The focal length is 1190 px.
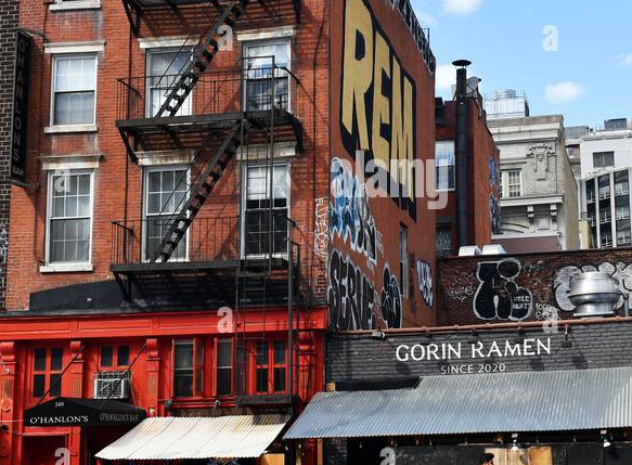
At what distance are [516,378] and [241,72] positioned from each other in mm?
9620

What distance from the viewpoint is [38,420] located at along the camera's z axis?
81.0ft

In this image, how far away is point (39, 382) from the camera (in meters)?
27.9

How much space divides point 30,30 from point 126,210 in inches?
208

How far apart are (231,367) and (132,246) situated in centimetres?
378

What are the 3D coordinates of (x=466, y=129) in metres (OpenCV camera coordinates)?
(6.62, -4.52, 52.06)

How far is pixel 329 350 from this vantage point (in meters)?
26.4

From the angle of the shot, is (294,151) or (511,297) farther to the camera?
(511,297)

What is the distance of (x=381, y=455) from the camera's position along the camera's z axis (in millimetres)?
25188

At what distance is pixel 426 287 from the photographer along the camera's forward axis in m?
38.0

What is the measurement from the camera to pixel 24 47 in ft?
95.7

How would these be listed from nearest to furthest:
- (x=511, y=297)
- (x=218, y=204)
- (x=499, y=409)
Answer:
1. (x=499, y=409)
2. (x=218, y=204)
3. (x=511, y=297)

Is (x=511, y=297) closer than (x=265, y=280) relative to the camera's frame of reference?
No

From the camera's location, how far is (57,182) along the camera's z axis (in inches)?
1140

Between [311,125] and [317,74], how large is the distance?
1254 mm

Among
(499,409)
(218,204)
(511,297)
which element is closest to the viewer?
(499,409)

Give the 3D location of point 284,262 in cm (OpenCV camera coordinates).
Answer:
(-68, 67, 2639)

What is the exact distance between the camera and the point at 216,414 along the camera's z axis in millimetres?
26235

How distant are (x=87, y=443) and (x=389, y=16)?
50.6 feet

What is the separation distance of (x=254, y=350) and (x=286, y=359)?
78 cm

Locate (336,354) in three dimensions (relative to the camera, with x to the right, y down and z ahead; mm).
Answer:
(463, 2708, 26369)

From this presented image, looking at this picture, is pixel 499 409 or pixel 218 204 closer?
pixel 499 409

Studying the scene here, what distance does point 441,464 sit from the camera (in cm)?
2211
